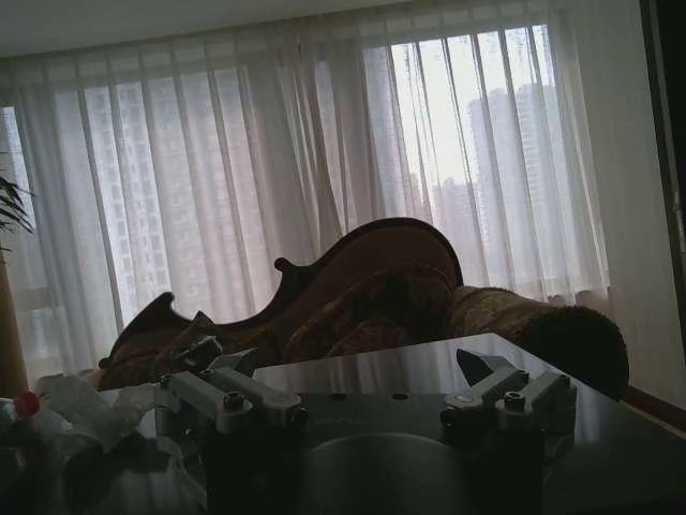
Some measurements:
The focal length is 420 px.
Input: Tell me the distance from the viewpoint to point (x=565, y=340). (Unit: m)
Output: around 1.05 meters
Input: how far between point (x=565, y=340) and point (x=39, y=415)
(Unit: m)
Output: around 1.09 meters
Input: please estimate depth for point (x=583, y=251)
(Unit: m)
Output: around 2.52 meters
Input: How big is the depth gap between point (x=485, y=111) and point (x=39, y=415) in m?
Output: around 1.90 meters
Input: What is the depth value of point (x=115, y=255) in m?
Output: around 2.45 meters
